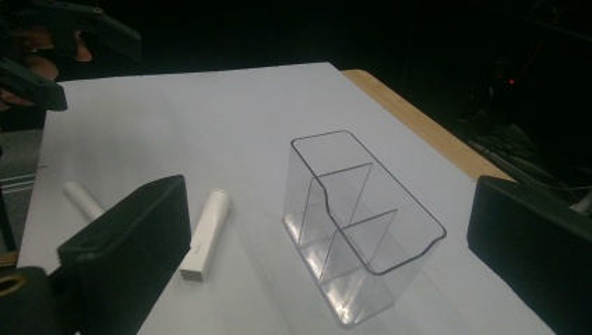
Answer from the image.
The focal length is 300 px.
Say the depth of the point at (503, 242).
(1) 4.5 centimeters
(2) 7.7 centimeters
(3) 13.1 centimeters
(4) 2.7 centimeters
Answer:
(2)
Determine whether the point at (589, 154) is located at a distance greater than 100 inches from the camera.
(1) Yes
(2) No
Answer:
(2)
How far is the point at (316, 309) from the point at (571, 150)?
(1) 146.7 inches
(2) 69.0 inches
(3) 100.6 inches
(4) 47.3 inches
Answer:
(2)
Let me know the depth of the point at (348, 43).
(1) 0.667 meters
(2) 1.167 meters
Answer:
(2)
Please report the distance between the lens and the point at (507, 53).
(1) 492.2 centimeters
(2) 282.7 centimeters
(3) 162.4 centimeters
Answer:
(3)
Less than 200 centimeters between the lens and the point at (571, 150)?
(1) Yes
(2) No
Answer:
(1)
